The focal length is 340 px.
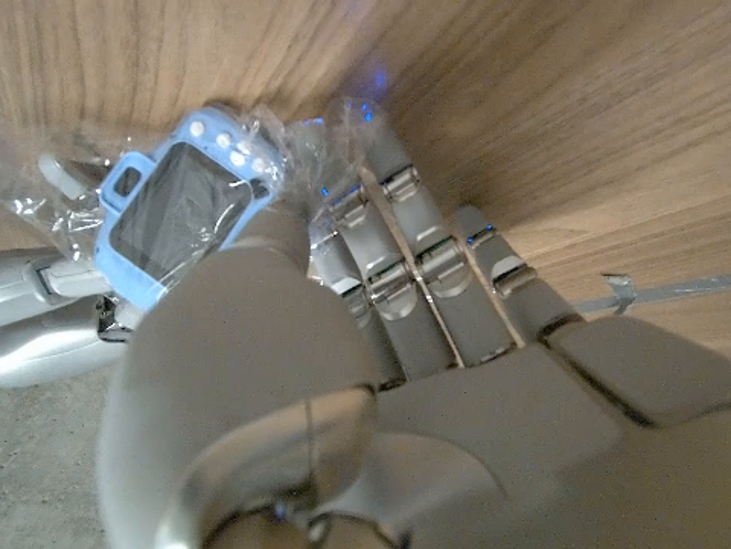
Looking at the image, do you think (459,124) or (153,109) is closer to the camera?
(459,124)

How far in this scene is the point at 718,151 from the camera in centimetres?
12.4

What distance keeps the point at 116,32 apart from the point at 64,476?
77.5 cm

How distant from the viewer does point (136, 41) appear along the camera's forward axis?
0.465 feet

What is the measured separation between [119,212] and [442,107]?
13.9 cm

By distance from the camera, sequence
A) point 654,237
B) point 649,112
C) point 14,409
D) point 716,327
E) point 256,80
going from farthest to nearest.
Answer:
point 14,409 > point 716,327 > point 654,237 > point 256,80 > point 649,112

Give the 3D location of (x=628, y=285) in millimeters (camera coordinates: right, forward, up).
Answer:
(163, 202, -7)

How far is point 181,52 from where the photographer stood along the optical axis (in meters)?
0.14

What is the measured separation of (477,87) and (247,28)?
0.282 ft

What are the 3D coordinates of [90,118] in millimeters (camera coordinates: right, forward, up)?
(-141, 183, 74)

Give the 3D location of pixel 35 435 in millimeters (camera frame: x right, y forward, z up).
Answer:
(-574, 612, -259)

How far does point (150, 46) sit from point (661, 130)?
0.20 m

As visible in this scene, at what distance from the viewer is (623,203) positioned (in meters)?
0.15

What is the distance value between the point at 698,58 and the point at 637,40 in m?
0.02

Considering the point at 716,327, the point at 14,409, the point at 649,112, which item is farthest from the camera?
the point at 14,409

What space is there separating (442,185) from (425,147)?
2.3 centimetres

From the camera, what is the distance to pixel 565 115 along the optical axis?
0.13 m

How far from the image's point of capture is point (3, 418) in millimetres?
594

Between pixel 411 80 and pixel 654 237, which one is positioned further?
pixel 654 237

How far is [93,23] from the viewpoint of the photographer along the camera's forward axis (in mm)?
139

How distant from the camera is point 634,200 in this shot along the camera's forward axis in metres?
0.15

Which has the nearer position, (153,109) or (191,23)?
(191,23)

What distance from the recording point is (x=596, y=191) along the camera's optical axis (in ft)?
0.50
